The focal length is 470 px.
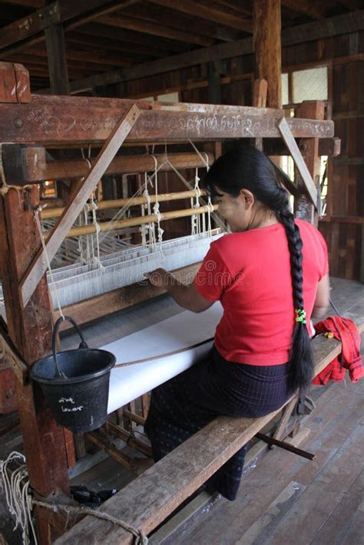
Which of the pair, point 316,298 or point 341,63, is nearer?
point 316,298

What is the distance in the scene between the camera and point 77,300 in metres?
1.91

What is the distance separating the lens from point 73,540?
1.20 m

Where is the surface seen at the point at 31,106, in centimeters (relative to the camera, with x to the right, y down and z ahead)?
(-41, -45, 127)

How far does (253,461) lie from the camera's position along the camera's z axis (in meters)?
2.50

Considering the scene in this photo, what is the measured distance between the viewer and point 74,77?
7777 millimetres

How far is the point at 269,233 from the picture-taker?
1581 mm

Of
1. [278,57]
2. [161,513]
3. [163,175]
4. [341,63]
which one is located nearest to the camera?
[161,513]

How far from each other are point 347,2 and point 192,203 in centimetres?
360

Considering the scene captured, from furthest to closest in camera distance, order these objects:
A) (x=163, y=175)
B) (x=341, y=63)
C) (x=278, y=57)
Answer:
(x=163, y=175)
(x=341, y=63)
(x=278, y=57)

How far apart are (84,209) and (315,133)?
1.39 meters

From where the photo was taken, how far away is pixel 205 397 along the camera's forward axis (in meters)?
1.82

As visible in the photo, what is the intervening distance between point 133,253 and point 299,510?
1445 millimetres

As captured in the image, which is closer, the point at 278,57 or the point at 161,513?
the point at 161,513

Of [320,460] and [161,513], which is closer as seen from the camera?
[161,513]

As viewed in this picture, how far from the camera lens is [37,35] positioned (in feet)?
14.9

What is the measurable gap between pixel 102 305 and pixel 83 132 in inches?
29.4

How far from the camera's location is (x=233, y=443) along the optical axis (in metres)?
1.62

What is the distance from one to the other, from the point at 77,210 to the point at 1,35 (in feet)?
12.4

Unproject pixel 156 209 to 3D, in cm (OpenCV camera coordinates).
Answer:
(-13, -31, 230)

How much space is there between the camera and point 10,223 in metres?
1.31

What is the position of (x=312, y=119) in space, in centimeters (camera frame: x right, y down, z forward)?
(73, -86, 262)

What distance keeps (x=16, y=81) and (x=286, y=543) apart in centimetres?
204
